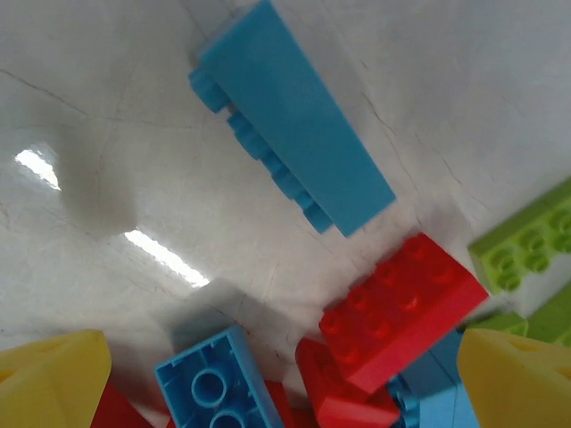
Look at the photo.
If a flashlight at the light blue lego seen at x=212, y=388 were aimed straight at the lime green lego seen at x=522, y=245, which way across the photo would its beam point, right or left?
(A) left
(B) right
(B)
Shove the light blue lego seen at x=212, y=388 toward the red lego seen at x=419, y=293: does it go left or right in this picture?
(A) left
(B) right
(B)
Suppose the red lego seen at x=419, y=293 moved straight down the image without any sideways drift. Would it end up in the left half of the frame?
(A) yes
(B) no
(B)
